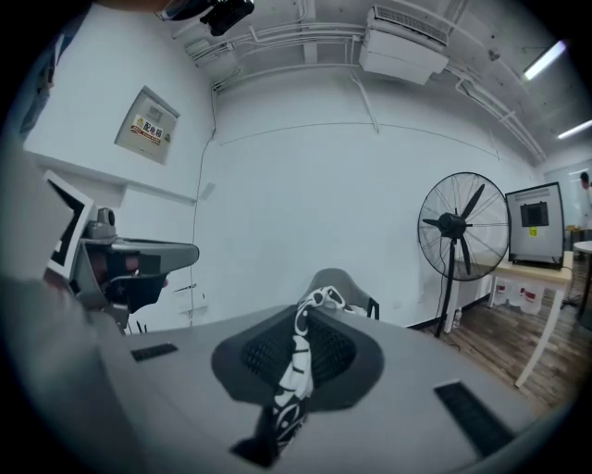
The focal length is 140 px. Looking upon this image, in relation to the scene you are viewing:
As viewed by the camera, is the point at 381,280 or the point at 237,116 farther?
the point at 237,116

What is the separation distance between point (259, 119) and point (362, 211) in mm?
1424

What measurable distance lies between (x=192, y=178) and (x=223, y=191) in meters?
0.33

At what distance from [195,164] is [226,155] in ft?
1.06

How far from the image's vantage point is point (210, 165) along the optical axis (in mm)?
1200

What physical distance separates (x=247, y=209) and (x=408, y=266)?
60.74 inches

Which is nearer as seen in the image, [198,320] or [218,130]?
[198,320]

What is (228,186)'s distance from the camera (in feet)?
4.06

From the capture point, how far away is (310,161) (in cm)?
116.6

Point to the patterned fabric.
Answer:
(291, 383)

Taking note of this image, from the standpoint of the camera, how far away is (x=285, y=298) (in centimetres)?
114.7

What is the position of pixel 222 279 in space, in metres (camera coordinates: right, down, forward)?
(-0.744, 0.425, 1.207)

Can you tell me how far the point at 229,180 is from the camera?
123.7cm

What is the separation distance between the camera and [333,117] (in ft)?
3.78

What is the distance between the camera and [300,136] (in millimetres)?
1180

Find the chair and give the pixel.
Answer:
[339, 283]

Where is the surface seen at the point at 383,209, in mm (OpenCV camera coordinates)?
(722, -218, 1096)

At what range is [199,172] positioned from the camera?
3.778 feet
